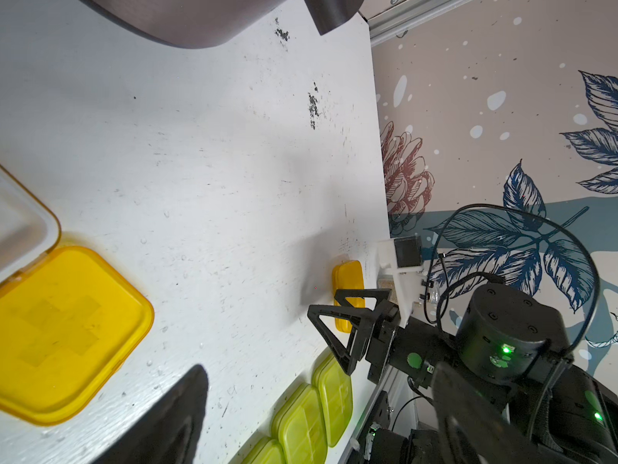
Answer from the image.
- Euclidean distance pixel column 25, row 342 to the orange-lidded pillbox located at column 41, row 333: 0.006 m
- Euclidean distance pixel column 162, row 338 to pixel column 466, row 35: 0.710 m
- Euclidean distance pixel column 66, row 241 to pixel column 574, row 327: 0.748 m
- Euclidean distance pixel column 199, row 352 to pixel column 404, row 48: 0.702 m
